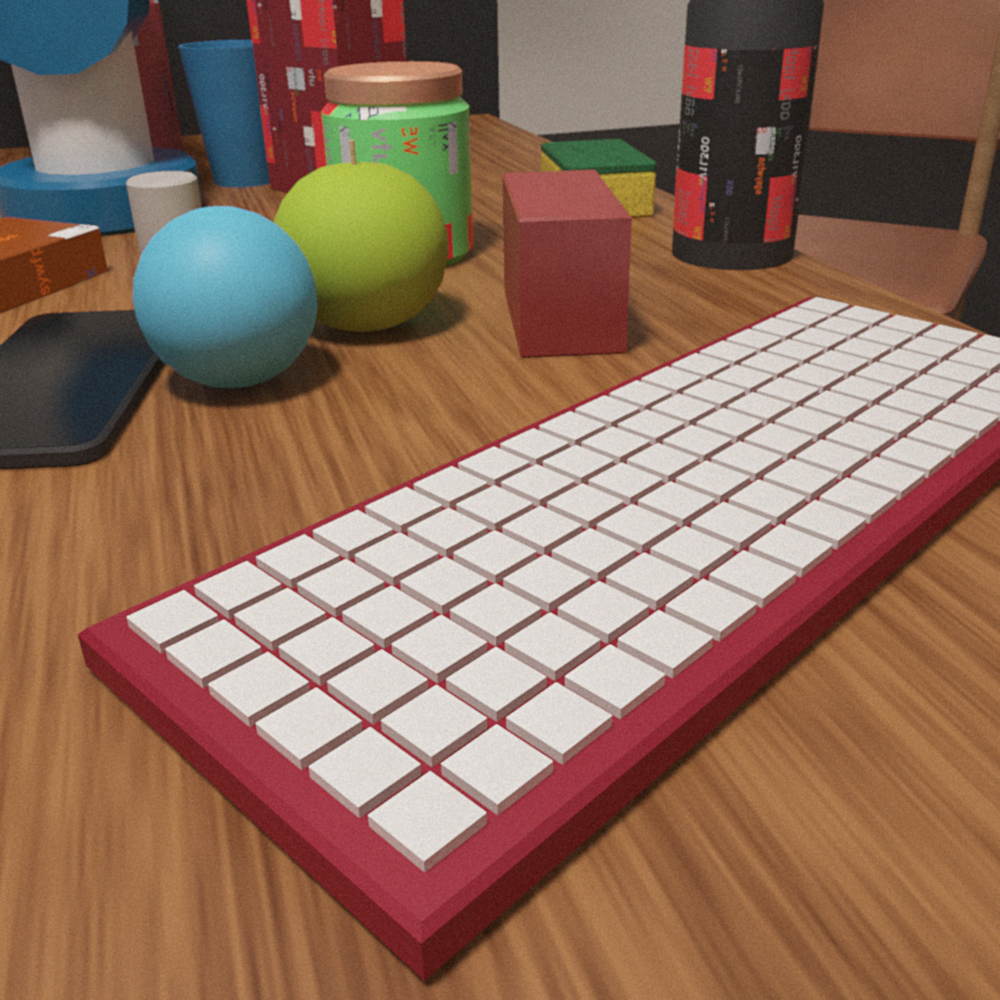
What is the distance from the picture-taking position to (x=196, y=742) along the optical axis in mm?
220

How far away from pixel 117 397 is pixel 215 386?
0.124 feet

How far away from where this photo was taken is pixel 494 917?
19.0 cm

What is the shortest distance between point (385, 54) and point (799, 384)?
0.461m

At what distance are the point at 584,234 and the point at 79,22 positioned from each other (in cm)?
37.6

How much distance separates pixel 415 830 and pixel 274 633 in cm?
7.4

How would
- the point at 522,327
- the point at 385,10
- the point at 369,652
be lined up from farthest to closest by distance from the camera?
the point at 385,10, the point at 522,327, the point at 369,652

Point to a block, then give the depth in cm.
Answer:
(565, 263), 42.9 cm

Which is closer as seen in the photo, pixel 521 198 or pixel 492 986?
pixel 492 986

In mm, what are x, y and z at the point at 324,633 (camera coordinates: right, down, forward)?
(-42, 32, 245)

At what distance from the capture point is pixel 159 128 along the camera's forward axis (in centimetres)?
76.4

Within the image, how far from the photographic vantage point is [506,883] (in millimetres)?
189

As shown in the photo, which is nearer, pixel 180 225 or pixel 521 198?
pixel 180 225

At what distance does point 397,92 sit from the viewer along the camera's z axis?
1.706 feet

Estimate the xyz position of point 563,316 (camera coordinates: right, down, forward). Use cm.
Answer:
(2.8, -8.0, 44.0)

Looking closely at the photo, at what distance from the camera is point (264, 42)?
0.708m

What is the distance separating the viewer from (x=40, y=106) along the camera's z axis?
2.088ft

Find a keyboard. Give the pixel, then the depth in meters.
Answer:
(557, 609), 0.257 meters

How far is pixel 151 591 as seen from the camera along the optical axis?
293 mm
